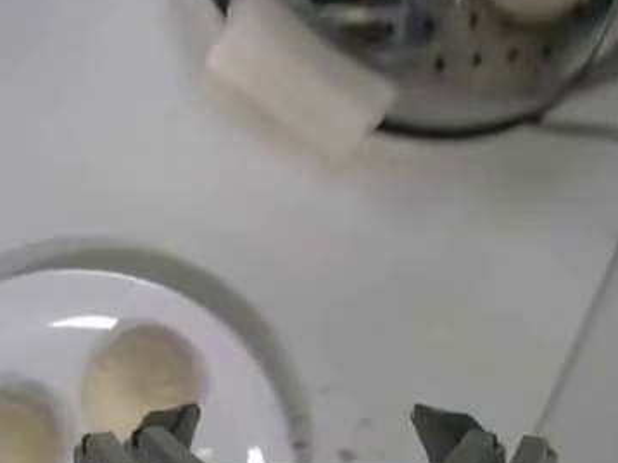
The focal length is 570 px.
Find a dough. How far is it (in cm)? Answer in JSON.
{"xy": [142, 374], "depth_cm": 39.6}
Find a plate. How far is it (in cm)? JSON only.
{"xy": [19, 334], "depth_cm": 38.0}
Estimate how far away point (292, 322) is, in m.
0.422
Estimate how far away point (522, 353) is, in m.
0.459
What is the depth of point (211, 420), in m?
0.406
